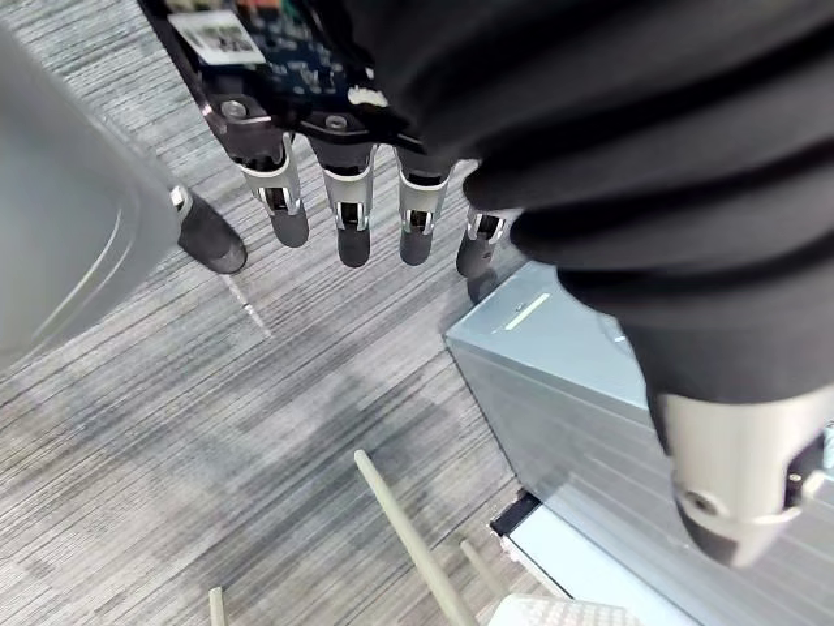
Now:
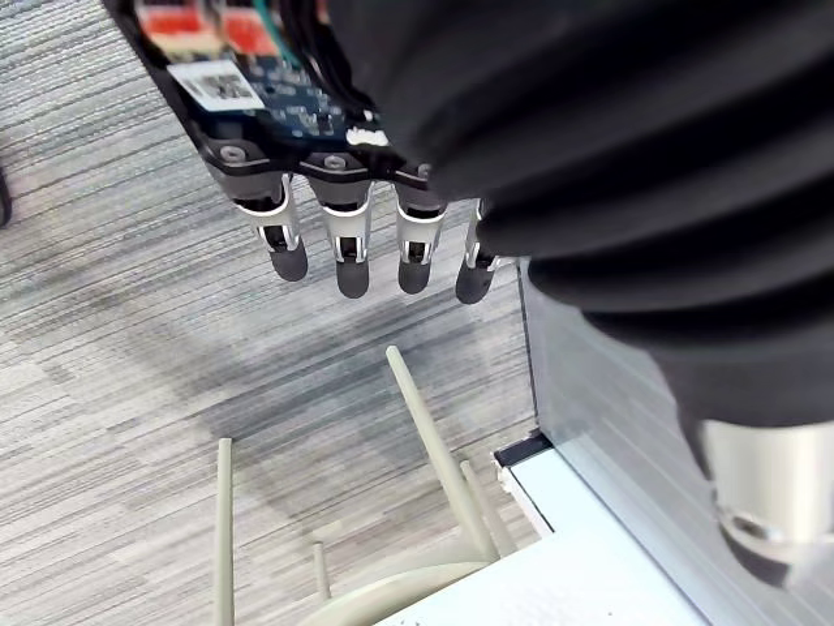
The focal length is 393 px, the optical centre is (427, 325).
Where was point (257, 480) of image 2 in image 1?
[257, 623]
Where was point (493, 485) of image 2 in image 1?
[500, 558]
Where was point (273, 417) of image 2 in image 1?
[258, 554]
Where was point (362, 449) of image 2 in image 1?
[357, 559]
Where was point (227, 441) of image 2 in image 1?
[217, 591]
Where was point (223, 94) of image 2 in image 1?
moved
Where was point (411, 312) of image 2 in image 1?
[368, 413]
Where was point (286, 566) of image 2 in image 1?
out of view
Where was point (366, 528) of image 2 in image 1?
out of view
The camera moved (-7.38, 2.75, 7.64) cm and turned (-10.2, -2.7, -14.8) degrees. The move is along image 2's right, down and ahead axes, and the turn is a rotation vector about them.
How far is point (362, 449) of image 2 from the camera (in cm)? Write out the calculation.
In image 1: (357, 559)
Lens distortion: small
Corrected for the turn = (357, 559) rotated by (10.2, 2.7, 14.8) degrees = (337, 451)
Disparity in x = 337 − 362 = -25 px
Pixels from centre = 337 − 427 = -90 px
Depth = (focal length × move right − pixels from centre × move ahead) ÷ disparity = (393 × (-7.38) − (-90) × 7.64) ÷ (-25) = (-2900.34 − (-687.6)) ÷ (-25) = -2212.74 ÷ (-25) = 88.5 cm
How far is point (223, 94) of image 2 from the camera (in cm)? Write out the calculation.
In image 1: it moved, so can't triangulate
Depth ≈ 9.7 cm
